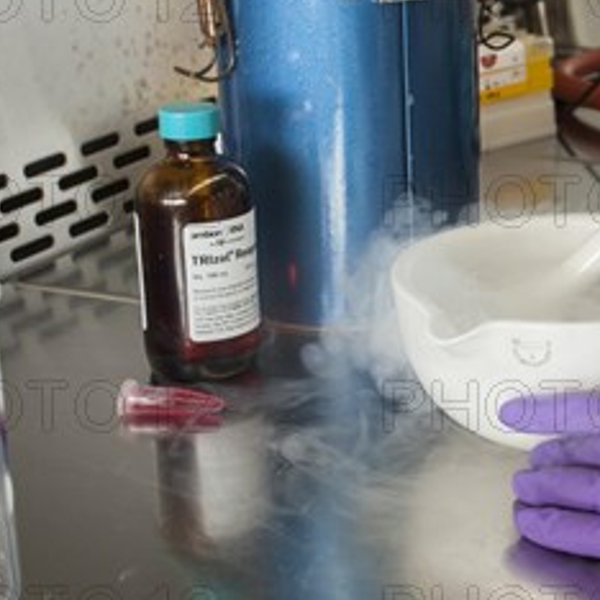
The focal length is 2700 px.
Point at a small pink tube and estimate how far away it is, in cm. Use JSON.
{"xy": [165, 403], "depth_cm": 143.1}
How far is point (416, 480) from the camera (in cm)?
137.4
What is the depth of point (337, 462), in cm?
138.8
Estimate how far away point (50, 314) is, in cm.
157.6
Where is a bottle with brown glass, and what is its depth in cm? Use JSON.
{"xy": [196, 252], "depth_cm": 142.6}
